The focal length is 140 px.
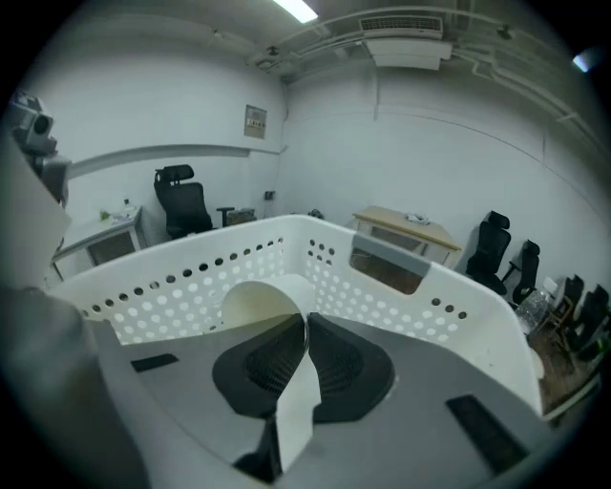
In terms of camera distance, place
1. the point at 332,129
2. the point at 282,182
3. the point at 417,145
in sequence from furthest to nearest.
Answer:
the point at 282,182 → the point at 332,129 → the point at 417,145

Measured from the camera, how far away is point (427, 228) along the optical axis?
1.216m

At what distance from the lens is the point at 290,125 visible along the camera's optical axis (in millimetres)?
2358

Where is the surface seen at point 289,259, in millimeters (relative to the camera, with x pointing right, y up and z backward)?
(-25, -22, -204)

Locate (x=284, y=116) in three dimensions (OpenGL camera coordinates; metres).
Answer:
(-0.457, 2.563, -2.347)

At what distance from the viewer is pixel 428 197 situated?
1.565 meters

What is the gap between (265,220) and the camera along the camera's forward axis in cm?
16.2

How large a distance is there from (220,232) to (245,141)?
2.764m

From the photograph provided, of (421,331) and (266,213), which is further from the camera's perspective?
(266,213)

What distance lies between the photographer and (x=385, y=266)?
1.915m

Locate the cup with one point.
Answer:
(260,298)

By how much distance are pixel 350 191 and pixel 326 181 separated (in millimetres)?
454

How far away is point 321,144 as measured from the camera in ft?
7.146

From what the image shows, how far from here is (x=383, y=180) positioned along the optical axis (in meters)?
1.846

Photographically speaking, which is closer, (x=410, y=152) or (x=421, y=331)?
(x=421, y=331)

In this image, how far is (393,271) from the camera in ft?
5.956

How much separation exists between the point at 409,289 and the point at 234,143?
328.2 centimetres

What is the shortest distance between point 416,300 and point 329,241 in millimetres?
112
